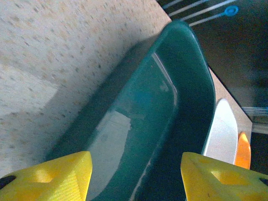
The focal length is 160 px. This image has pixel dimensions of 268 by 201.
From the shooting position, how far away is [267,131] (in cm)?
77.1

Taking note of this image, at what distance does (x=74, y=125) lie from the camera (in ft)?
0.527

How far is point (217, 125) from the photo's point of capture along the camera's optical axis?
15.01 inches

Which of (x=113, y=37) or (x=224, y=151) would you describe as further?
(x=224, y=151)

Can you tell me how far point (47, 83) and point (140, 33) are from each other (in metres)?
0.140

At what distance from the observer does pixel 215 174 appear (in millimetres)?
69

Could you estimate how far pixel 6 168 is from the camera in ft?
0.416

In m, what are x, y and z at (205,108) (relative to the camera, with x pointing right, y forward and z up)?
(0.105, 0.238, -0.012)

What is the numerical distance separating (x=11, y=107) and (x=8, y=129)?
18 millimetres

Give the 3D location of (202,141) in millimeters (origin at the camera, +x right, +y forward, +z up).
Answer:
(90, 213, -53)

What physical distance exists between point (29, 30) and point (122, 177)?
0.190 m

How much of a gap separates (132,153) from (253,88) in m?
0.428

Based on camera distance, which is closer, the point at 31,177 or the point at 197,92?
the point at 31,177

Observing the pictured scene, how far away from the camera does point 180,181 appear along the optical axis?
19.8cm

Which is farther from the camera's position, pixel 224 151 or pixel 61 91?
pixel 224 151

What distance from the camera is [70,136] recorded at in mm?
143

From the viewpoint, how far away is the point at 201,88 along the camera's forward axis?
0.787 feet

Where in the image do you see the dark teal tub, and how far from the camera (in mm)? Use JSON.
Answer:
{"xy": [167, 105], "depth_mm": 263}
